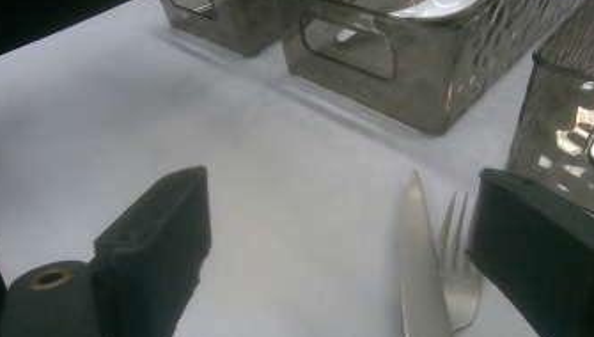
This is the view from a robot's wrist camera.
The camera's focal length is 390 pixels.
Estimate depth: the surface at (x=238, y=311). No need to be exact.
191 mm
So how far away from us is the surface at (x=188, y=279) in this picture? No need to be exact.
84 mm
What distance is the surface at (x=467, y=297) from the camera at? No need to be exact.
176 mm
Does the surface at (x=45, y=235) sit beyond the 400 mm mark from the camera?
No
